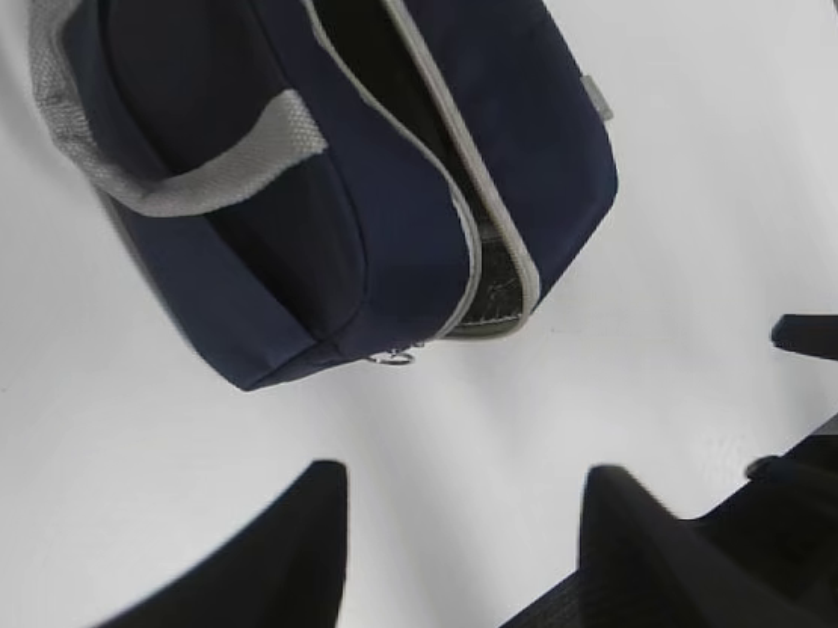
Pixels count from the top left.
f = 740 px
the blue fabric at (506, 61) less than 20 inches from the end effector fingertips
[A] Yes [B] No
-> A
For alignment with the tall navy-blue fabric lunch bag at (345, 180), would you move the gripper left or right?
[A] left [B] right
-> A
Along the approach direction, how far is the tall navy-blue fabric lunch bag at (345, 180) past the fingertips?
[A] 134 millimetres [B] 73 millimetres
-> A
